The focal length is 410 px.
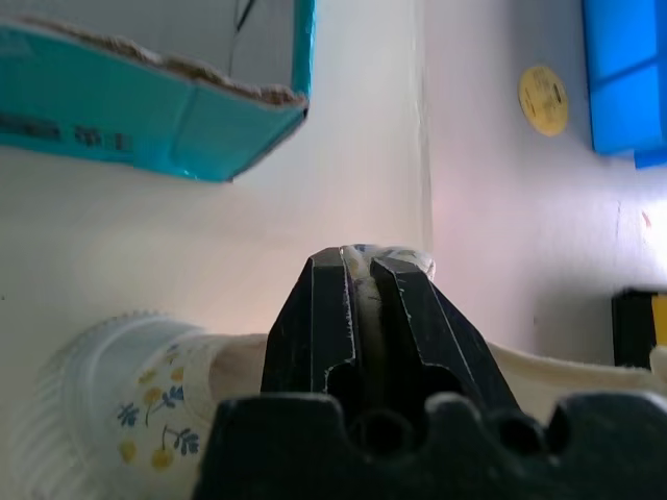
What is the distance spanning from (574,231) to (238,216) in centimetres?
25.2

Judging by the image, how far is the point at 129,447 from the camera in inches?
4.26

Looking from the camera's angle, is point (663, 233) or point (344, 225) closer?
point (344, 225)

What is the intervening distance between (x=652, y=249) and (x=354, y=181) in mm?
306

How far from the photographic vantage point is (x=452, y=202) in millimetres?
241

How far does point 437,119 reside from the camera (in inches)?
9.61

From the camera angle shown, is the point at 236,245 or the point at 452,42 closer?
the point at 236,245

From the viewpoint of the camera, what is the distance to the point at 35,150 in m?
0.14

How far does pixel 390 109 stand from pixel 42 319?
0.19 m

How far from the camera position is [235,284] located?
168 millimetres

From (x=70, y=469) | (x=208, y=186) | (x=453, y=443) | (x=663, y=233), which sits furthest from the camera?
(x=663, y=233)

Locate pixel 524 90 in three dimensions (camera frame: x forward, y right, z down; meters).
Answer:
(0.293, 0.141, -0.115)

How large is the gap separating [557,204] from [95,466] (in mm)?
306

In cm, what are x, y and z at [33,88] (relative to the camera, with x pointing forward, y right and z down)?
(10.0, -7.2, -4.0)

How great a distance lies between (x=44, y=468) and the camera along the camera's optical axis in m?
0.12

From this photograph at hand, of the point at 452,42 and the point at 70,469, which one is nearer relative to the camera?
the point at 70,469

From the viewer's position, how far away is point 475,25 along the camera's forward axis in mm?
277

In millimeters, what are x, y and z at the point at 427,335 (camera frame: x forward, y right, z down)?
(65, 16, 14)

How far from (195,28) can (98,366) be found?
0.13 meters

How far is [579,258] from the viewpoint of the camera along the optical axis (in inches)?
11.74

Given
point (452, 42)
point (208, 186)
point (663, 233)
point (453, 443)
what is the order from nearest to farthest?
point (453, 443), point (208, 186), point (452, 42), point (663, 233)

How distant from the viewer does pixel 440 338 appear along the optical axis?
65mm

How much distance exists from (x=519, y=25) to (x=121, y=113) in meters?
0.30
